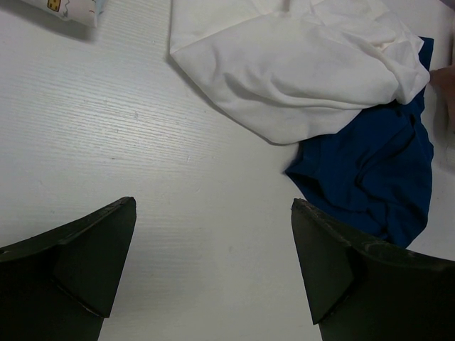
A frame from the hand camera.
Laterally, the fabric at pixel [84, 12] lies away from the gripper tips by 5 inches to the left.
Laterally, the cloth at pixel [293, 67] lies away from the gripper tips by 3 inches to the right.
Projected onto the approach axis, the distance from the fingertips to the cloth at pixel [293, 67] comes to 8 inches.
